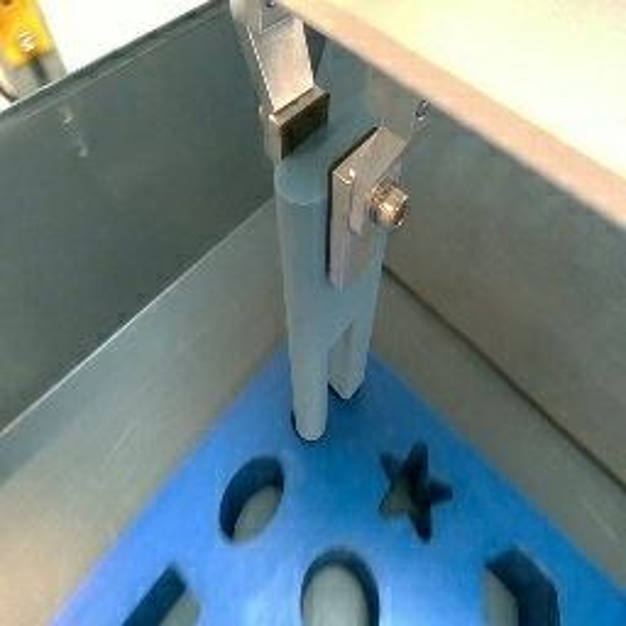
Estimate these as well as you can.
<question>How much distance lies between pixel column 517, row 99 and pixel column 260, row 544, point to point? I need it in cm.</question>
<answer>21</answer>
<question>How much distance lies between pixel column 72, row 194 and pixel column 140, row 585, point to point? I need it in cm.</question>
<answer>21</answer>
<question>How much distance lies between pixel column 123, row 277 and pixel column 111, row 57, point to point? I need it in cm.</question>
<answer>13</answer>
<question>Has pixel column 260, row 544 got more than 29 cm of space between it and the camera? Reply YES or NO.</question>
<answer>NO</answer>
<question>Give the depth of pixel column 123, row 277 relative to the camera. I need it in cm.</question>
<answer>33</answer>
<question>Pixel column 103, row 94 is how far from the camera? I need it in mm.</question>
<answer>280</answer>
